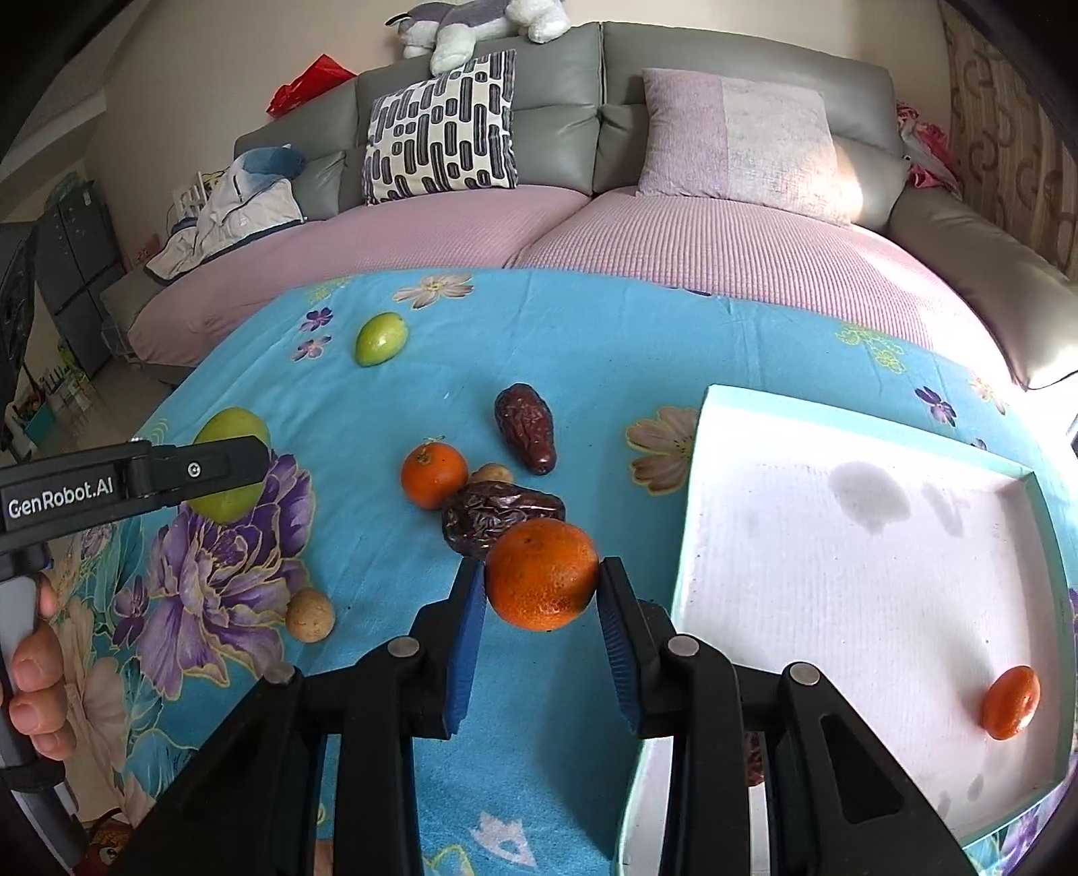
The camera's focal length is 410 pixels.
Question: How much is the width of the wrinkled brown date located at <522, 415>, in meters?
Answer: approximately 0.029 meters

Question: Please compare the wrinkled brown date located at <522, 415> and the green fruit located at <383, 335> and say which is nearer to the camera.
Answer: the wrinkled brown date

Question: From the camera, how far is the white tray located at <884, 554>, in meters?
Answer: approximately 0.156 meters

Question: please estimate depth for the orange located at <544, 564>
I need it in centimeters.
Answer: approximately 11.3 centimeters

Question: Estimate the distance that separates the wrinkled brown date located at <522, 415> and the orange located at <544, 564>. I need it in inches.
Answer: approximately 4.9 inches

